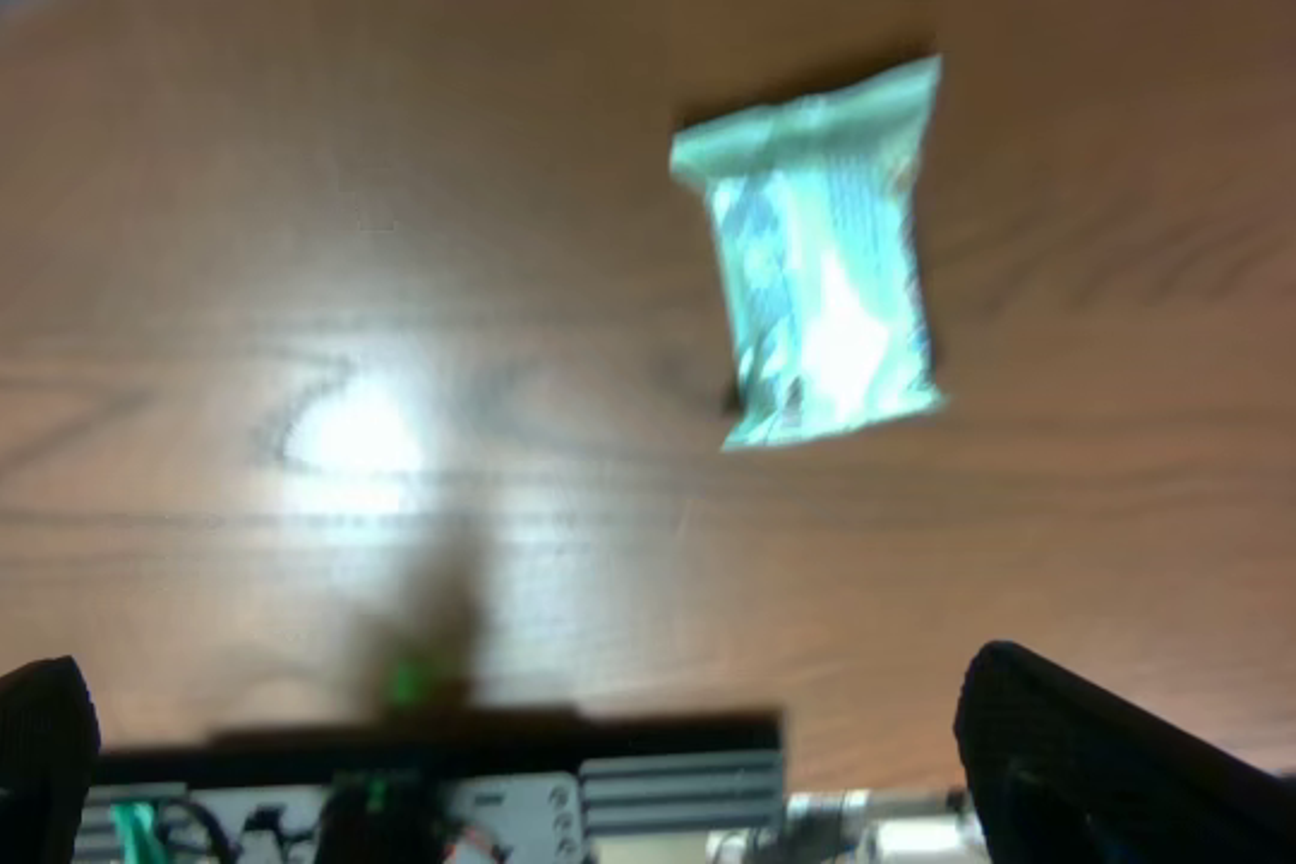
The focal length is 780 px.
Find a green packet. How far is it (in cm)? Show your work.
Location: (800, 169)
Edges: (802, 100), (864, 423)
Size in the image = √((864 − 802)² + (423 − 100)²) = 329 px
Real size ≈ 11.6 cm
Depth = focal length × real size / size in the image = 780 × 11.6 / 329 = 27.5 cm
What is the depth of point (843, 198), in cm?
25.4
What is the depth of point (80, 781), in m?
0.09
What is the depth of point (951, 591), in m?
0.36
